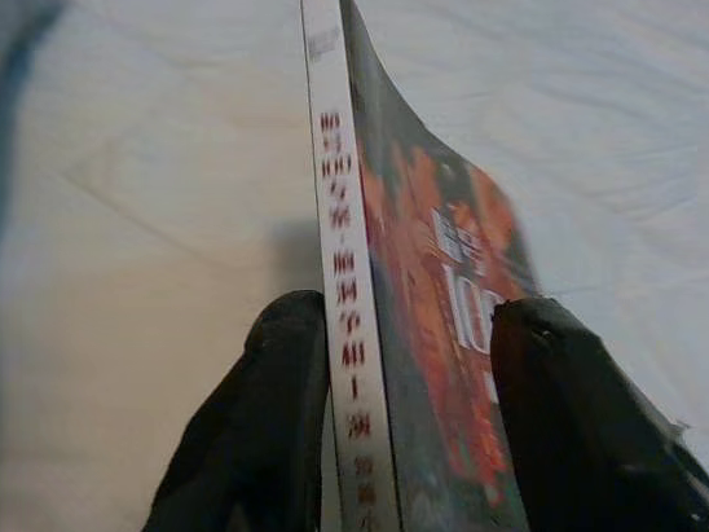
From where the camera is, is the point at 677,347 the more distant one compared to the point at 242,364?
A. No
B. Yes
B.
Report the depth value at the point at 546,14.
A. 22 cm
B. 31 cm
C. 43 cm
B.
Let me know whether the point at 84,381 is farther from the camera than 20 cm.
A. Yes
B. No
B.
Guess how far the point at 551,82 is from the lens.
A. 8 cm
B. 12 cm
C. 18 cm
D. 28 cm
D.
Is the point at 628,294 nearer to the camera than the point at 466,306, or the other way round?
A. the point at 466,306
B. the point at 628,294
A.
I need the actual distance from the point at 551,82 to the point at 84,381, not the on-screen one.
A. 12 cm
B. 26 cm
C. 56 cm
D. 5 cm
B.
